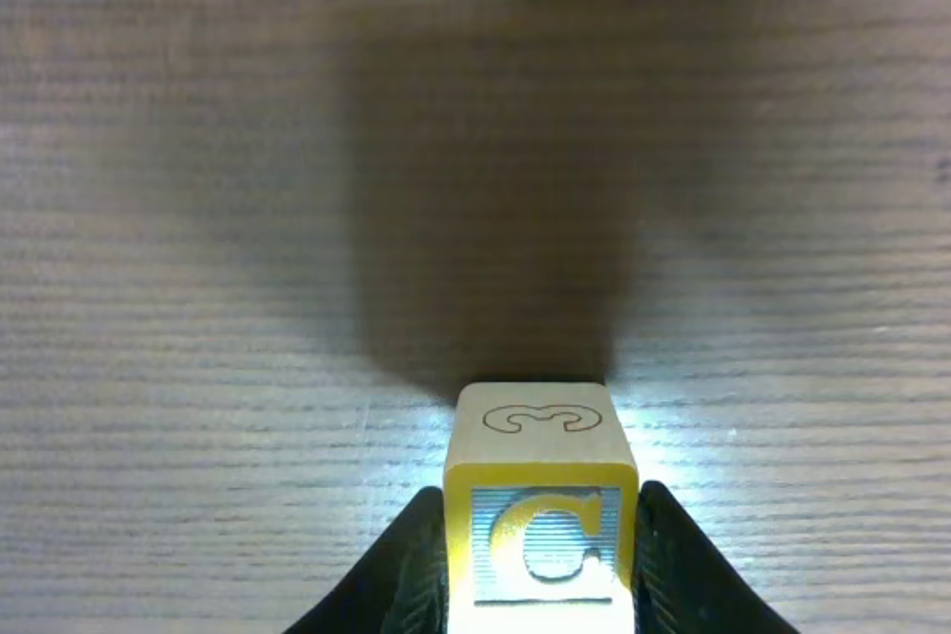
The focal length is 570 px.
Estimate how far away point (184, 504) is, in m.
0.121
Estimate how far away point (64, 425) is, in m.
0.115
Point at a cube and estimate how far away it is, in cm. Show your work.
Location: (543, 472)
Opposite edges: (446, 508), (634, 508)
Apparent size = 634 - 446 = 188 px
Physical size ~ 2.8 cm
Distance from the camera = focal length * physical size / apparent size = 570 * 2.8 / 188 = 8.5 cm
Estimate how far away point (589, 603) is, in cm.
8.6
